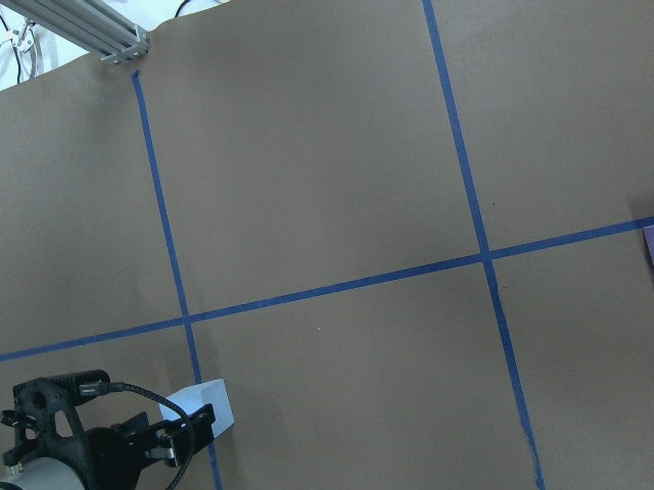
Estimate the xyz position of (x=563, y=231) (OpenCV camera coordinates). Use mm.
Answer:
(262, -13, 521)

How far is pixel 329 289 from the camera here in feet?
1.932

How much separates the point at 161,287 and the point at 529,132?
0.505 meters

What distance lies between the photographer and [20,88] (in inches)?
28.09

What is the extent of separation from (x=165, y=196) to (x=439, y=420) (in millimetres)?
458

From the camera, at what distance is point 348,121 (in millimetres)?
584

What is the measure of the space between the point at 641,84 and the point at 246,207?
0.473m

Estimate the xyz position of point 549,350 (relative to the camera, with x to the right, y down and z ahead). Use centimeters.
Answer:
(24.7, 12.0, 52.4)

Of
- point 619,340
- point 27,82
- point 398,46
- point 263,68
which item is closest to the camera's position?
point 619,340

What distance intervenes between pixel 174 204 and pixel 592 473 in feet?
1.963

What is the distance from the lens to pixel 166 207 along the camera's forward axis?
2.125ft

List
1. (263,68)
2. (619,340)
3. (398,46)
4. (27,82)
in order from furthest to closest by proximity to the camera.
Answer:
(27,82)
(263,68)
(398,46)
(619,340)

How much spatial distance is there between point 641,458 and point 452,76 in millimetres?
470

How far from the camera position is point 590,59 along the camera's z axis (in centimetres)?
51.6

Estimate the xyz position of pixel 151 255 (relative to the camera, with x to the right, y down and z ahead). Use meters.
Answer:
(-0.243, 0.017, 0.652)

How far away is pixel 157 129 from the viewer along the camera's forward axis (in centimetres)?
65.2

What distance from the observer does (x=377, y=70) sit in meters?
0.576

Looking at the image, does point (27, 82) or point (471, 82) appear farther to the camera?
point (27, 82)

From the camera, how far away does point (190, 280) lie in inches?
25.06

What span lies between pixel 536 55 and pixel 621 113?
0.364 feet

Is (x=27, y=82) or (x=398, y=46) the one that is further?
(x=27, y=82)

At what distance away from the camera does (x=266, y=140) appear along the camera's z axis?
612mm

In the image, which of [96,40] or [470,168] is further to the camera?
[96,40]
